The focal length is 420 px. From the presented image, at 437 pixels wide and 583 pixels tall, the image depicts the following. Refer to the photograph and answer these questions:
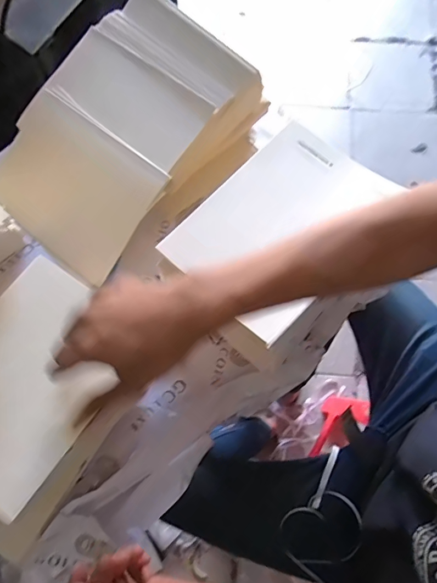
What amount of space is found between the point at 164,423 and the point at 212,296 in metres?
0.240

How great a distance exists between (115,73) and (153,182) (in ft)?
0.523

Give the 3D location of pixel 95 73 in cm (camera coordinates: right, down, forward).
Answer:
(-16.1, -28.3, 56.6)

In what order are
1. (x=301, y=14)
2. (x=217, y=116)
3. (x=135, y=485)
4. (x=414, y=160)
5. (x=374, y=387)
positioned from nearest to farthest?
(x=135, y=485) → (x=217, y=116) → (x=374, y=387) → (x=414, y=160) → (x=301, y=14)

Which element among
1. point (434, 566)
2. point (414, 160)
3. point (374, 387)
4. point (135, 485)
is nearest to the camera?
point (434, 566)

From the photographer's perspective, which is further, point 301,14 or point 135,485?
point 301,14

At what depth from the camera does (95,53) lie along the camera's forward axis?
22.63 inches

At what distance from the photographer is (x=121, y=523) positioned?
45.4 cm

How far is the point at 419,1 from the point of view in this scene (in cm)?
165.8

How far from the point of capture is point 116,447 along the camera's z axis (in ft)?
1.571

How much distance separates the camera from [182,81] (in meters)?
0.548

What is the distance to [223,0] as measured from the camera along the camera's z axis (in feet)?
5.405

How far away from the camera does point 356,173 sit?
1.533 feet

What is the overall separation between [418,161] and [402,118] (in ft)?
0.517

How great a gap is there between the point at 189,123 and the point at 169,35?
12.5cm

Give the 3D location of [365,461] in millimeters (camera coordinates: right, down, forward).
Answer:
(208, 241, 581)

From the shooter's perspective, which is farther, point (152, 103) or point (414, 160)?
point (414, 160)

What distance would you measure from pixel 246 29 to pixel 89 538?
1.765 m

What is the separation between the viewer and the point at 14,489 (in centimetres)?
37.9

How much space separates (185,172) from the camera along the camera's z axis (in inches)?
22.17

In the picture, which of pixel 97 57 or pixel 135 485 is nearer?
pixel 135 485

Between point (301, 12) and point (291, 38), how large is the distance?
121mm

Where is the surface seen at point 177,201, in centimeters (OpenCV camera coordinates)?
(-5.6, -12.0, 57.4)
